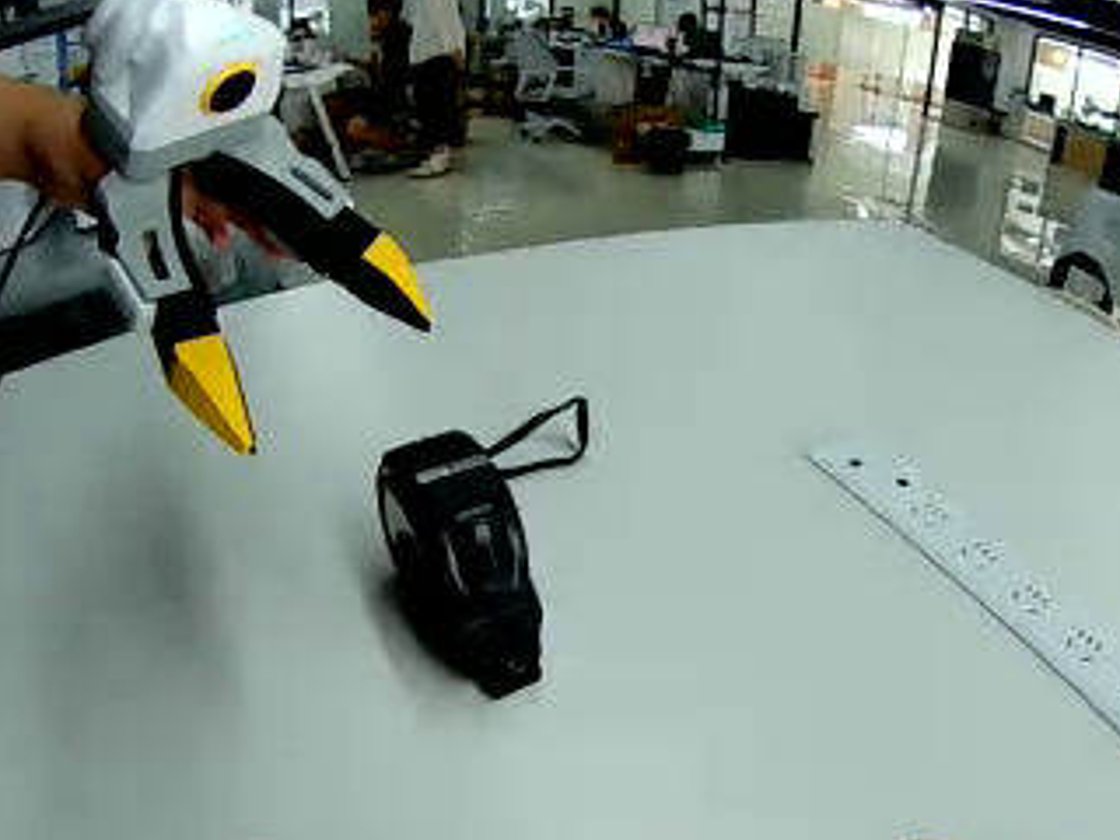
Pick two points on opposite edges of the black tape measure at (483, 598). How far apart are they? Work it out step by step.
Actual span ≈ 10.0 cm
Edges: (483, 446), (483, 687)
Span in pixels = 687 - 446 = 241 px
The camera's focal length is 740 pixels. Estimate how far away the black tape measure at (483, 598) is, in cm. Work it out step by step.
Distance from the camera = focal length × actual span / span in pixels = 740 × 10.0 / 241 = 30.7 cm
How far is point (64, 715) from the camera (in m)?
0.268
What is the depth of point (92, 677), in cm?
28.7
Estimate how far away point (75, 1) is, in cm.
135.7
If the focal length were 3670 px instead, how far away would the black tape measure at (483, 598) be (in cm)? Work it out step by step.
Distance from the camera = focal length × actual span / span in pixels = 3670 × 10.0 / 241 = 152.3 cm
